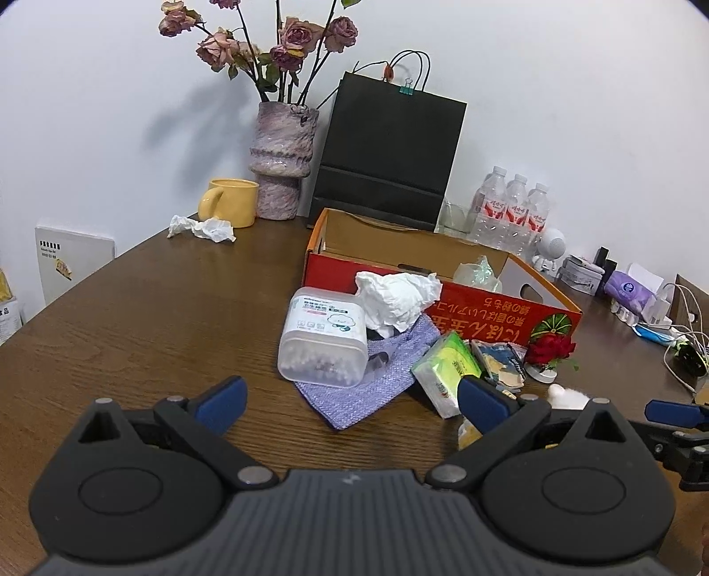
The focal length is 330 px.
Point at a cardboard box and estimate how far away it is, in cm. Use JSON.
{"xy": [345, 244], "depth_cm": 52.8}
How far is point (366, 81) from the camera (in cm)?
54.7
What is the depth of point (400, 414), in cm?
23.9
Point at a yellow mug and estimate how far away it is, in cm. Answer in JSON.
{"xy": [230, 199], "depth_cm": 53.2}
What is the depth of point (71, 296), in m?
0.26
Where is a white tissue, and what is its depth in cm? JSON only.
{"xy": [392, 301], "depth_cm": 27.6}
